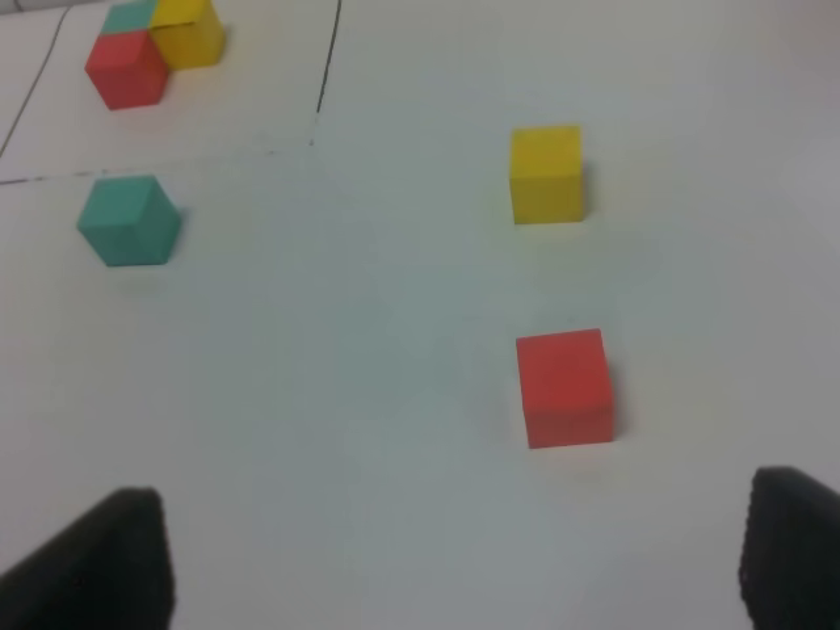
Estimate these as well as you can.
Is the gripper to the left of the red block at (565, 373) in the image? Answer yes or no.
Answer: yes
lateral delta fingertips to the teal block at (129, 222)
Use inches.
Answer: left by 7
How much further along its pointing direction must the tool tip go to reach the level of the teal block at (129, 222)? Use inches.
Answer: 15
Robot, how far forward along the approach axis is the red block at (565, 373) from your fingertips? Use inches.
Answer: 9
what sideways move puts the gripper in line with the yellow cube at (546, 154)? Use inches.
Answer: right by 3
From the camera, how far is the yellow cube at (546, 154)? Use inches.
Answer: 18
